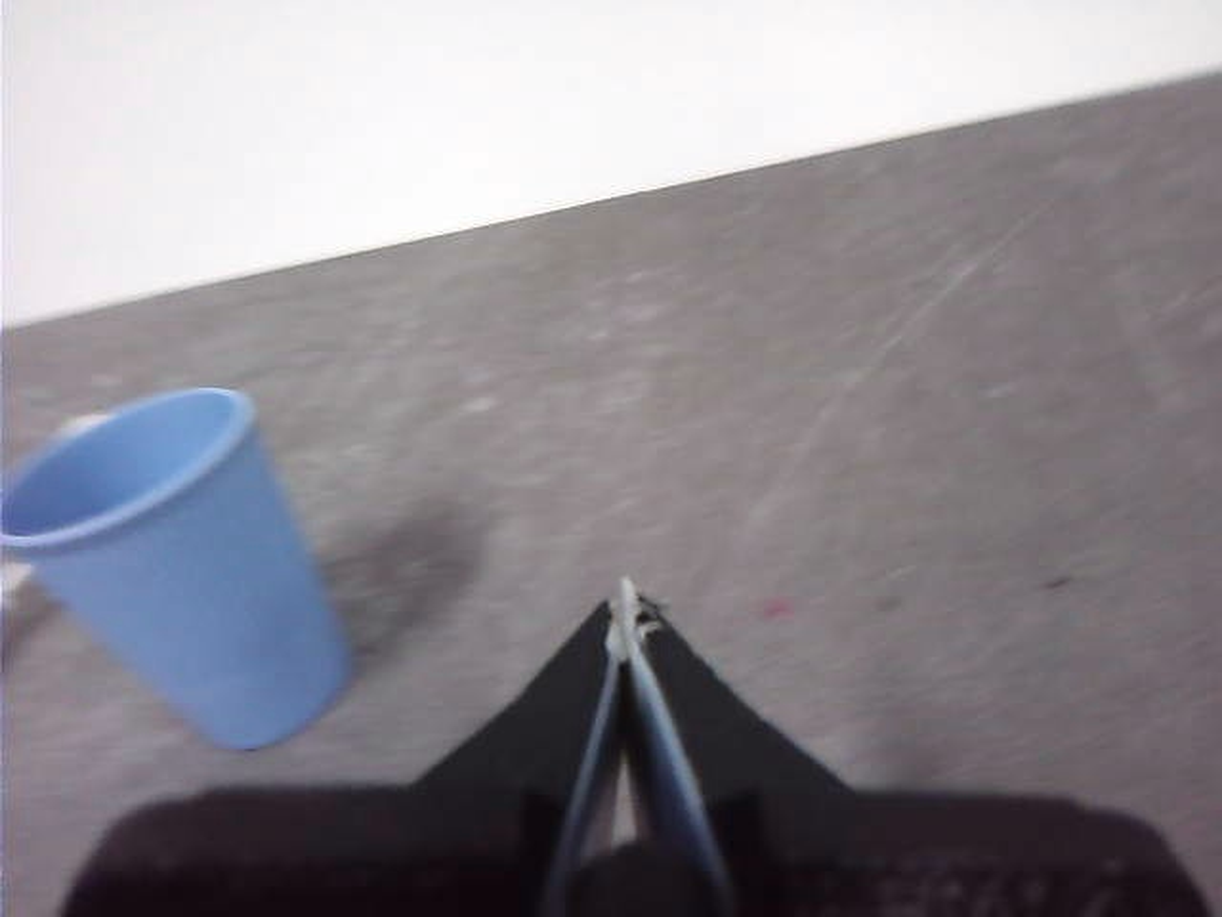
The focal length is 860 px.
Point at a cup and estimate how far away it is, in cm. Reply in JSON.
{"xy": [182, 562], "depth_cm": 24.9}
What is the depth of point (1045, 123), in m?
0.607
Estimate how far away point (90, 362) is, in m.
0.689
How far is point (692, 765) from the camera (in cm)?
8.3
